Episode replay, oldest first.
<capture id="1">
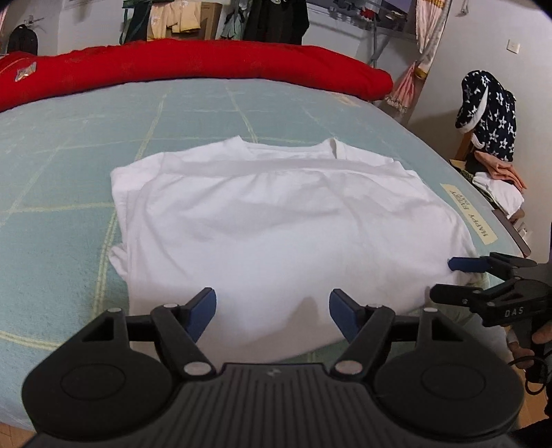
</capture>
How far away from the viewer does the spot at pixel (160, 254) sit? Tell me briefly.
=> Close to 18.2 centimeters.
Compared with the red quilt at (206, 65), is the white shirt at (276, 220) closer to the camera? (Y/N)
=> Y.
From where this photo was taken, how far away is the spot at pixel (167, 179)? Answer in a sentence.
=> Its depth is about 24.6 centimeters.
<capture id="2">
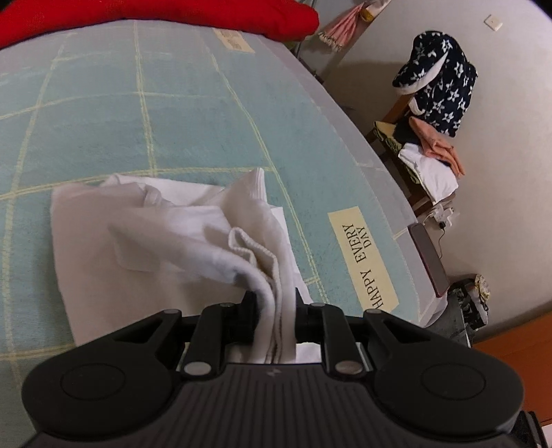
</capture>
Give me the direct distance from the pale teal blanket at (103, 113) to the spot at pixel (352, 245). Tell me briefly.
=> approx 38.6 centimeters
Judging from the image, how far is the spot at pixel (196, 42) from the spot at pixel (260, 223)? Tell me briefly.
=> Looks like 53.6 centimeters.
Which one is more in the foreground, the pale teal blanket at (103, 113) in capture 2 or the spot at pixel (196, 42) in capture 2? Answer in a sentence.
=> It looks like the pale teal blanket at (103, 113) in capture 2 is nearer.
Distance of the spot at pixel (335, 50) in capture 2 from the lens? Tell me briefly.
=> Estimated at 169.9 centimeters.
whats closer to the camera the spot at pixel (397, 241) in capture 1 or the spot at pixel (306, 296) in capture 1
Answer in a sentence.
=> Pretty sure it's the spot at pixel (306, 296) in capture 1.
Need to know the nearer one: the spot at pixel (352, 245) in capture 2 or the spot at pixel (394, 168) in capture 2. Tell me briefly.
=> Going with the spot at pixel (352, 245) in capture 2.
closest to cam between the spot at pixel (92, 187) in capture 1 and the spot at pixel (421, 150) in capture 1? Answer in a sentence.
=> The spot at pixel (92, 187) in capture 1 is nearer.
